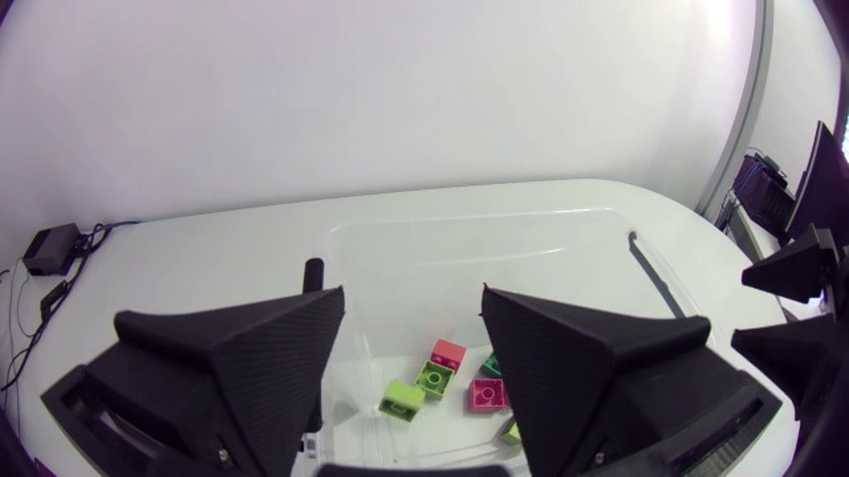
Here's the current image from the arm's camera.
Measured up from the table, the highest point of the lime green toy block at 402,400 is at 76 mm.
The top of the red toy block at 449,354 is 36 mm above the table.
